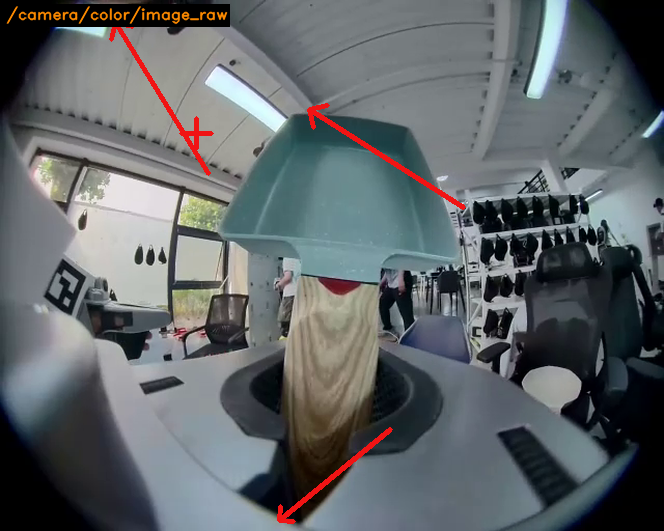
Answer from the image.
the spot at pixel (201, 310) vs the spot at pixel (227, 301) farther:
the spot at pixel (201, 310)
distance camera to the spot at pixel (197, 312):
1.95 m
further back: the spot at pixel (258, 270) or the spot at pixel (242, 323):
the spot at pixel (258, 270)
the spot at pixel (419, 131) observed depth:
1.54 m
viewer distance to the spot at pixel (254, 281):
2.14 m
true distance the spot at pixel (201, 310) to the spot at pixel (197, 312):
0.08 m
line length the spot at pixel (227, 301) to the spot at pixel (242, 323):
0.31 m
